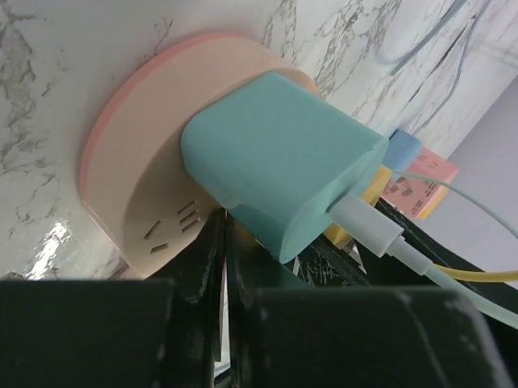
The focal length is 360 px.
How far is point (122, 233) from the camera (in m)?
0.119
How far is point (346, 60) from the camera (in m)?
0.207
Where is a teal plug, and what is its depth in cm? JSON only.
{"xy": [271, 150], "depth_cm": 9.7}
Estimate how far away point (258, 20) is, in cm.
14.1
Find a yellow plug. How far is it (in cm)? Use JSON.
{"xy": [336, 236], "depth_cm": 13.1}
